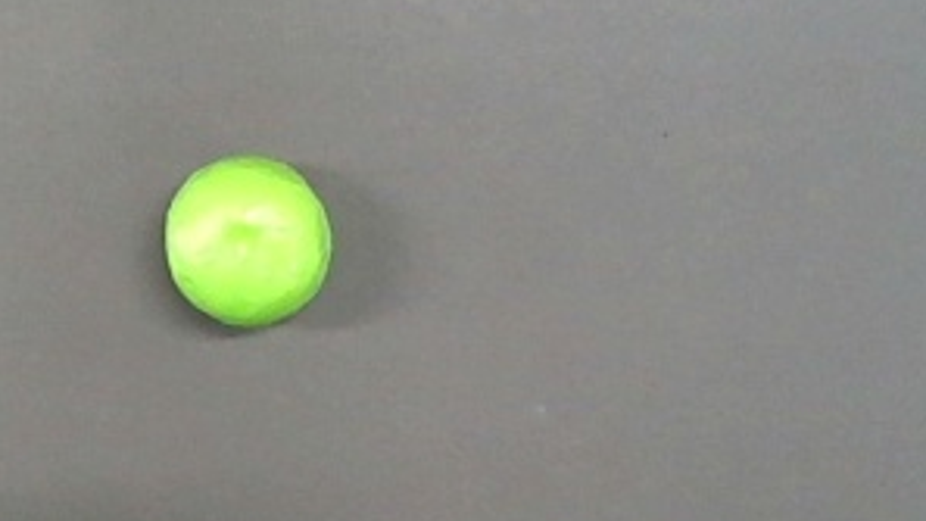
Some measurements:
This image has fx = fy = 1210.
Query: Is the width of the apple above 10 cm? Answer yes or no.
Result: No
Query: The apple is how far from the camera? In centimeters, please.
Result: 53 cm
